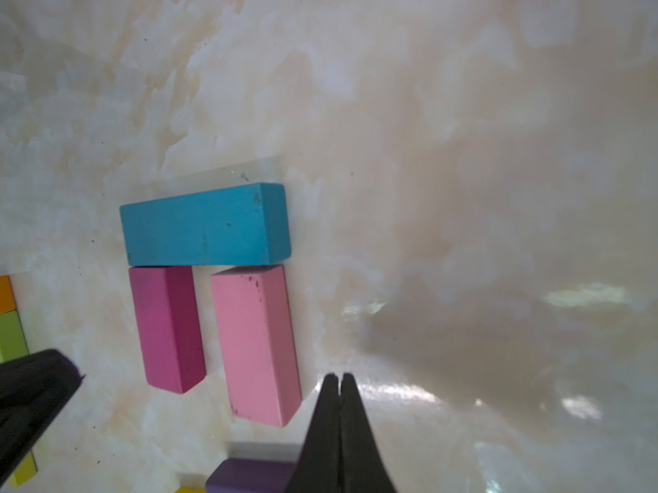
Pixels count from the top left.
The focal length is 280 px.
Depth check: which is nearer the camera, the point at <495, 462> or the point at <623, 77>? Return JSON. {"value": "point at <623, 77>"}
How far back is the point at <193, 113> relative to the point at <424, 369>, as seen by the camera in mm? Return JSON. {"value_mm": 33}
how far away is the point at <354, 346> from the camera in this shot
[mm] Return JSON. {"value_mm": 111}
